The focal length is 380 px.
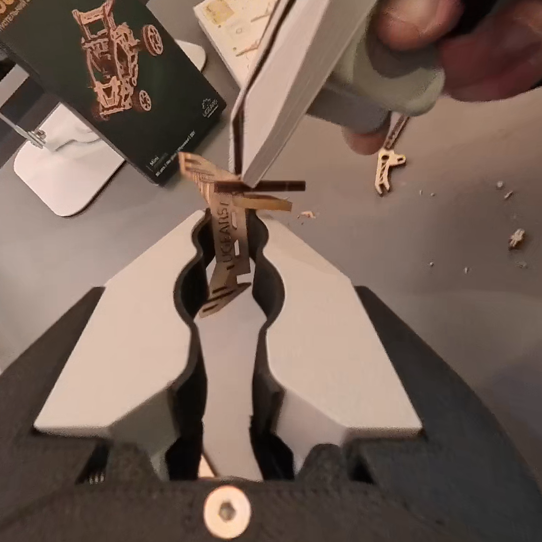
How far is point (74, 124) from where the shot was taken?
0.390m

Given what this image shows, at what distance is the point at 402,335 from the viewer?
85mm

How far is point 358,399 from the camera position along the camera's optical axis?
71 mm

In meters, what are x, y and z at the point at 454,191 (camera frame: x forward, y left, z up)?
(0.240, -0.109, 0.049)

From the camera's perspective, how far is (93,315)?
0.082m

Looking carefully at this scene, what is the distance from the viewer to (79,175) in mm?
360

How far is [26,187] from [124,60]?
0.218 meters

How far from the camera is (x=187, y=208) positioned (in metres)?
0.302

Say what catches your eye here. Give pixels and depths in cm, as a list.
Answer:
- flat strip (228, 259): 13.0 cm
- grey table (510, 361): 20.1 cm

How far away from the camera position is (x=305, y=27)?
104 millimetres

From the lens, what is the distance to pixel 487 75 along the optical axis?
0.508 ft

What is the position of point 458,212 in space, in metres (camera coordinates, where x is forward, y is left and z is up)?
(0.235, -0.109, 0.036)
